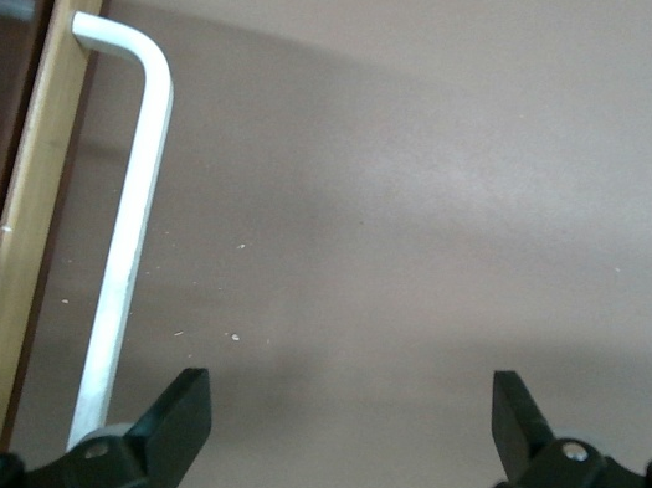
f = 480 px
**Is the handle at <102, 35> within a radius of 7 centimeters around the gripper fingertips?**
no

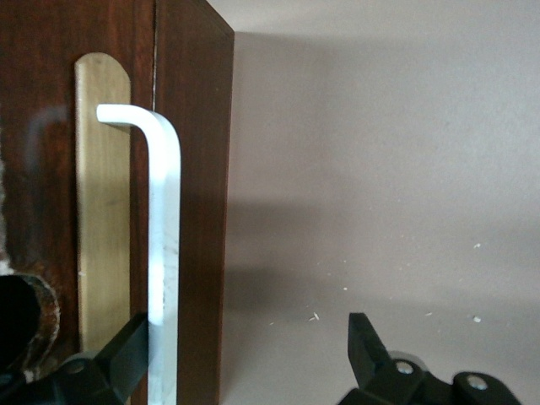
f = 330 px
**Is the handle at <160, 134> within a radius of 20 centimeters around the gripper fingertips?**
yes

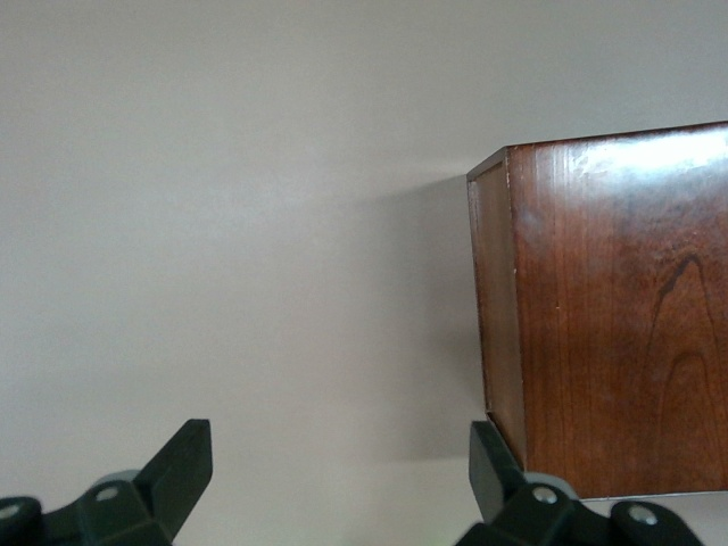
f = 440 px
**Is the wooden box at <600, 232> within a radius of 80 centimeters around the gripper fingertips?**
yes

